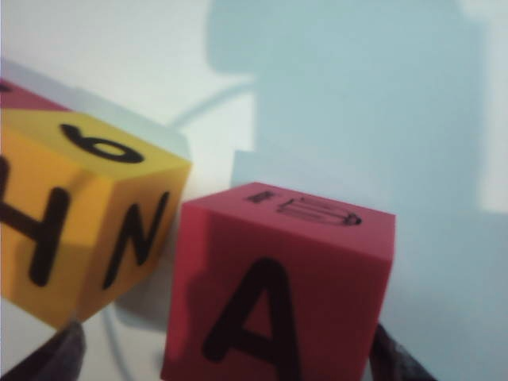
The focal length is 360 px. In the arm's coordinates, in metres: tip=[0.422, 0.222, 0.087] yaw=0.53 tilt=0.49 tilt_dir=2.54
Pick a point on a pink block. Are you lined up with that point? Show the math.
Pink block: at (14, 97)
Where the gripper would land: (224, 329)
Gap right in the picture ≈ -0.087 m
Gap up in the picture ≈ 0.065 m
Picture right, in the arm's axes = (cos(yaw), sin(yaw)) = (cos(0.53), sin(0.53)) = (0.863, 0.506)
Picture up, in the arm's axes = (-sin(yaw), cos(yaw)) = (-0.506, 0.863)
Move = gap right × picture right + gap up × picture up = -0.087 × (0.863, 0.506) + 0.065 × (-0.506, 0.863) = (-0.108, 0.012) m
New position = tip + move = (0.422, 0.222) + (-0.108, 0.012) = (0.314, 0.234) m
Distance to move = √((-0.108)² + 0.012²) = 0.109 m
Lined up (within 0.02 m)? 0.109 ≥ 0.02, so no
